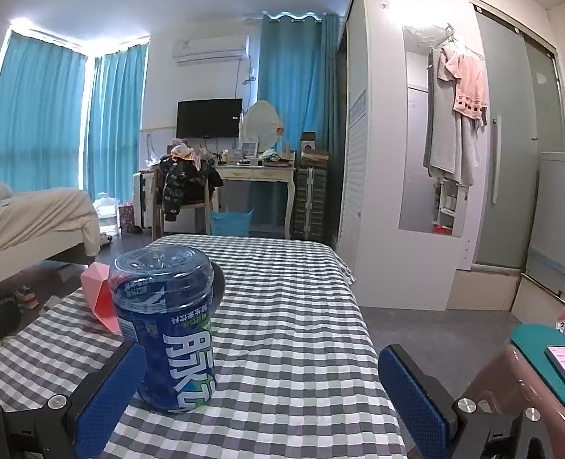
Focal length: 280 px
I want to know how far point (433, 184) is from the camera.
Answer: 128.8 centimeters
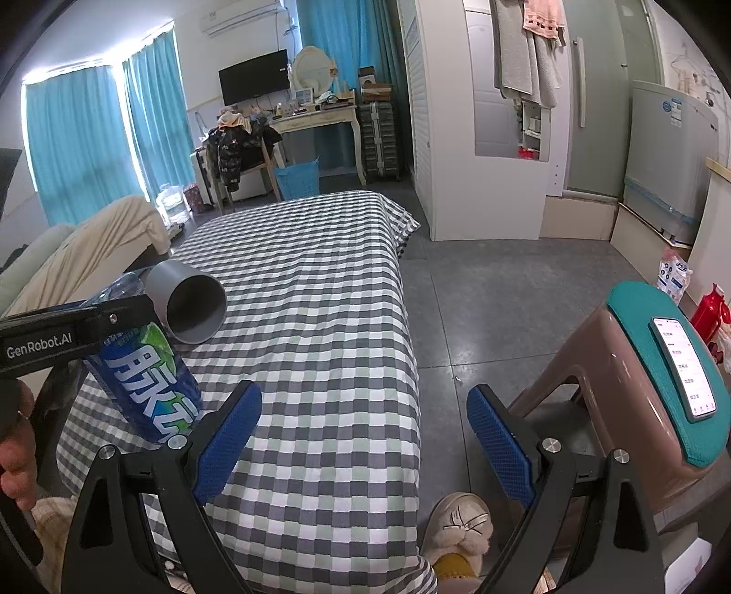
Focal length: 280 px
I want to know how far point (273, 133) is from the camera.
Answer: 170.7 centimeters
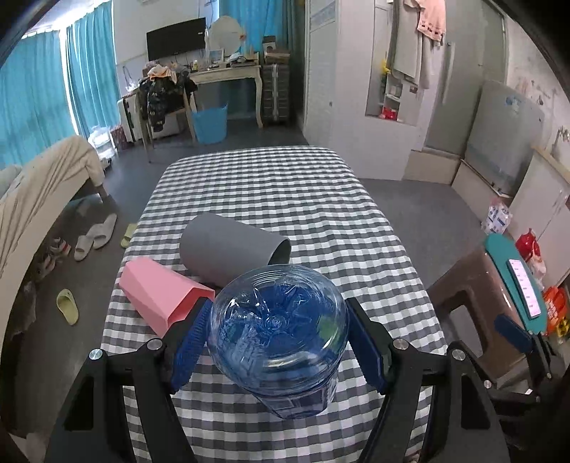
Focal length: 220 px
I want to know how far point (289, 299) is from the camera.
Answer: 10.1 centimeters
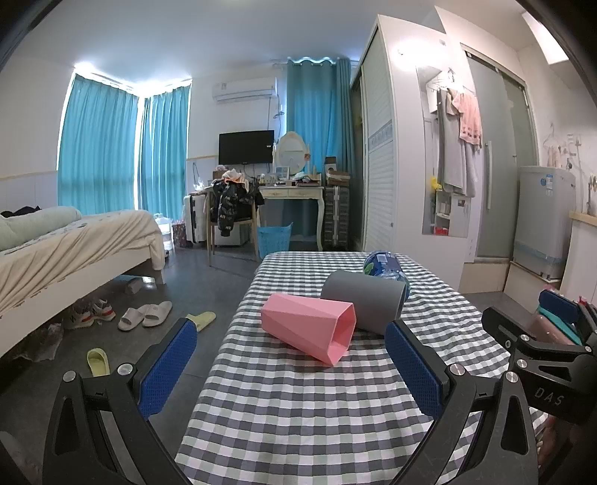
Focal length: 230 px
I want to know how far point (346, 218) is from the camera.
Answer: 239.5 centimeters
